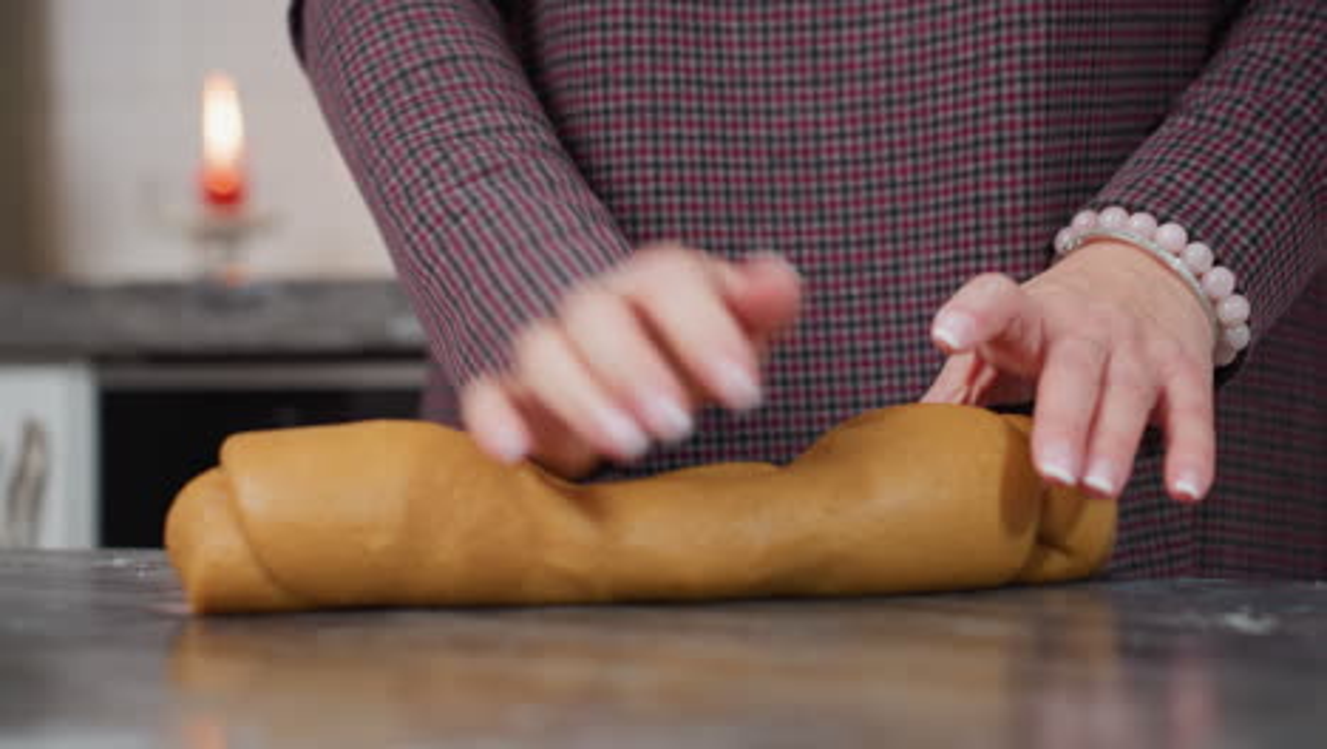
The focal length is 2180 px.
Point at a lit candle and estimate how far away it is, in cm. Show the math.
Position in the image: (222, 146)
Opposite edges: (219, 75), (225, 208)
Apparent size = √((225 - 219)² + (208 - 75)²) = 133 px
Physical size ≈ 9.5 cm
Distance = focal length × physical size / apparent size = 2180 × 9.5 / 133 = 155.7 cm
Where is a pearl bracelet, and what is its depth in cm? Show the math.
Position in the image: (1175, 259)
Opposite edges: (1081, 211), (1249, 330)
Apparent size = √((1249 - 1081)² + (330 - 211)²) = 206 px
Physical size ≈ 7.2 cm
Distance = focal length × physical size / apparent size = 2180 × 7.2 / 206 = 76.2 cm
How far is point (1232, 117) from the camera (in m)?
0.798
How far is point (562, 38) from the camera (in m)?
0.869
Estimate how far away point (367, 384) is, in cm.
133.7
